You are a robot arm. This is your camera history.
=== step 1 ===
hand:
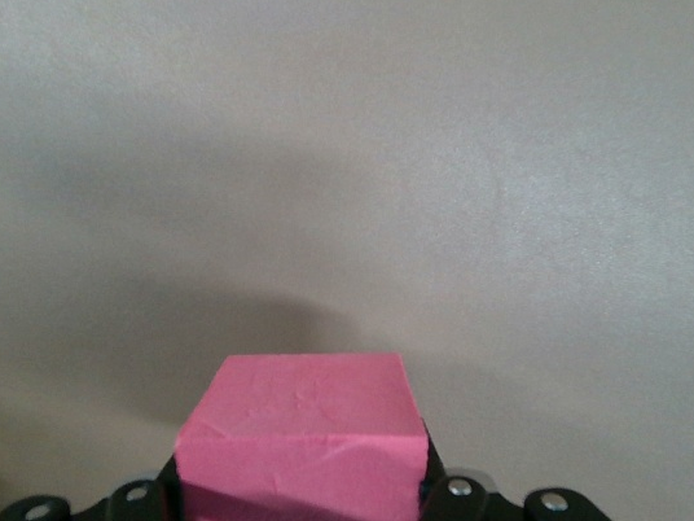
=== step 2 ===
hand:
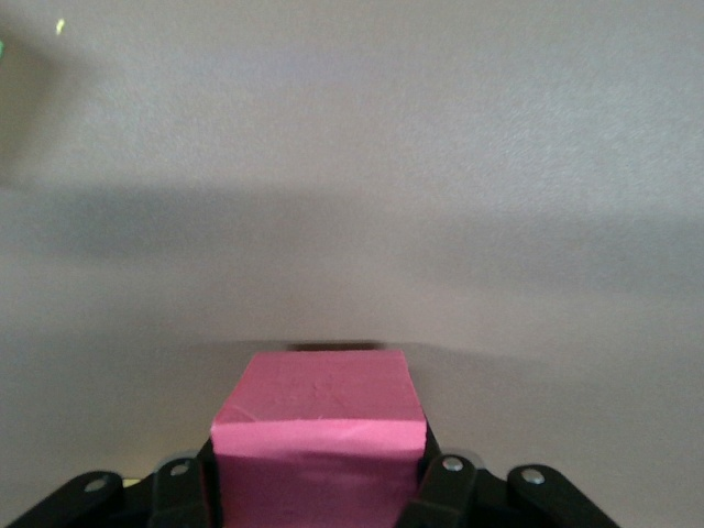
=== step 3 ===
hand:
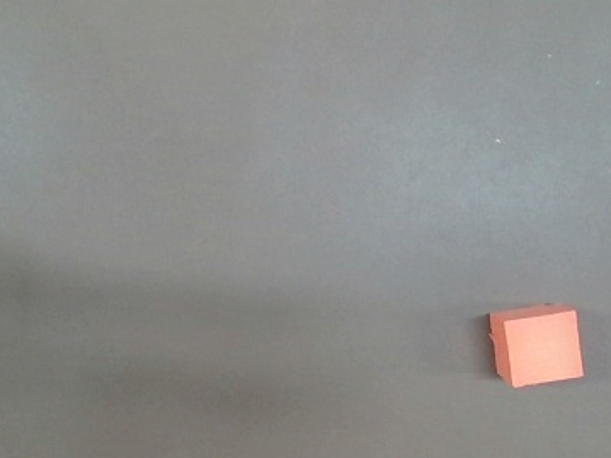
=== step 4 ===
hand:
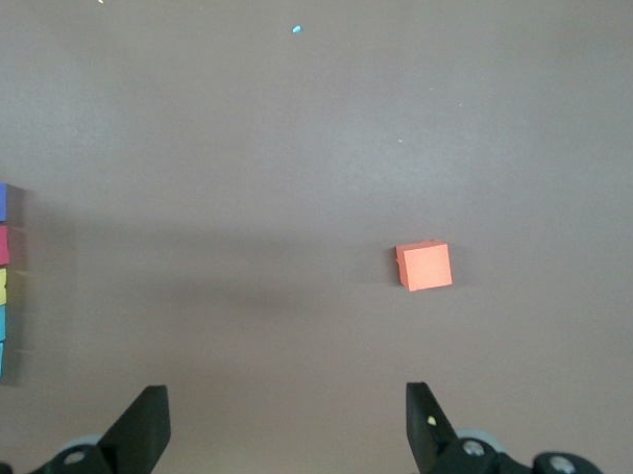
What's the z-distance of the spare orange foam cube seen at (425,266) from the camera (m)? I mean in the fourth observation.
Roughly 0.564 meters.
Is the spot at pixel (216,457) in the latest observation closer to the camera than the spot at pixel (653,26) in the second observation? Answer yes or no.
No.
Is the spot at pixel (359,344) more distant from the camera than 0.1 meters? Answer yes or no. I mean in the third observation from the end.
Yes.
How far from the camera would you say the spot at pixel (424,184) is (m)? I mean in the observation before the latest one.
Roughly 0.611 meters.
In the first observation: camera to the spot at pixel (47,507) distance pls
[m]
Roughly 0.105 meters.
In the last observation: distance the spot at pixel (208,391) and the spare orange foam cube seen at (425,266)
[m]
Roughly 0.403 meters.
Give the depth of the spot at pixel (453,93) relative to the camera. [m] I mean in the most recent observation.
Roughly 0.592 meters.
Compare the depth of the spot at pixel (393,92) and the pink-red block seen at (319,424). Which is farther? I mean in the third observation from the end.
The spot at pixel (393,92).
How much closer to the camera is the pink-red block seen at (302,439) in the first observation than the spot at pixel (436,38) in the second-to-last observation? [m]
0.498 meters.
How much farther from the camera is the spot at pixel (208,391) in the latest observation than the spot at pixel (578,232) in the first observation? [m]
0.436 meters.
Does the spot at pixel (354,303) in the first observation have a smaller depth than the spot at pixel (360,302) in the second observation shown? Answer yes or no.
No.
